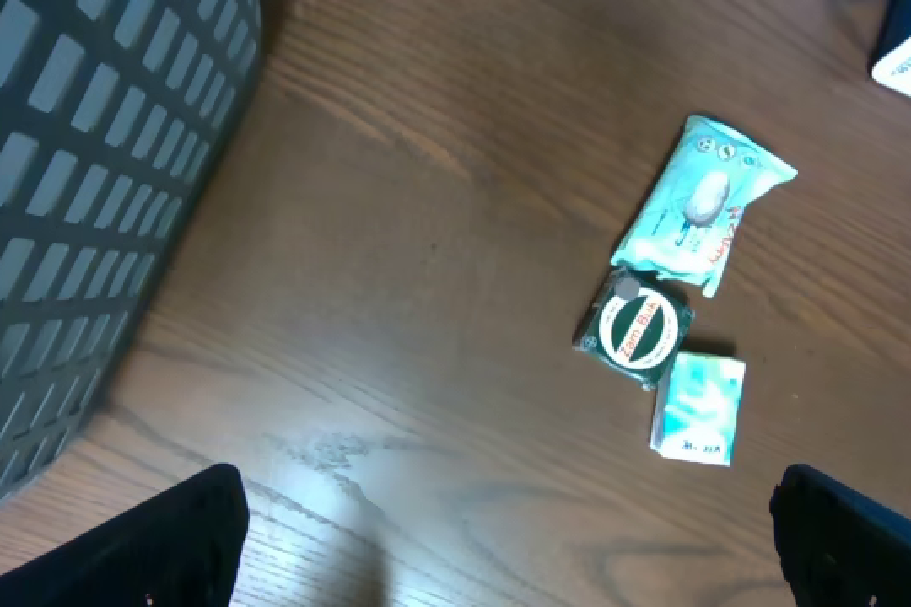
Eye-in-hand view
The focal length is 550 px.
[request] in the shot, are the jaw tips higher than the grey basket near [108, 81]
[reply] No.
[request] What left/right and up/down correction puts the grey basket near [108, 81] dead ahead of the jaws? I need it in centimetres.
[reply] That's 15.5 centimeters to the left and 5.7 centimeters up.
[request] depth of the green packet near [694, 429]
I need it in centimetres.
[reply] Around 37.6 centimeters.
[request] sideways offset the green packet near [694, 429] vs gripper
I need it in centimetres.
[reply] About 13.0 centimeters to the right, I think.
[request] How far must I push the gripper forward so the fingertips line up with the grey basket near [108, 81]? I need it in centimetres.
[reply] Still 15.8 centimeters.
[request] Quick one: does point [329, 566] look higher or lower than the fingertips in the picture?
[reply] In the picture, point [329, 566] appears lower than the fingertips.
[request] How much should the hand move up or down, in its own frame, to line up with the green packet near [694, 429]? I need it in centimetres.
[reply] For the arm to point straight at the green packet near [694, 429], its up/down shift in gripper coordinates is 17.0 centimeters down.
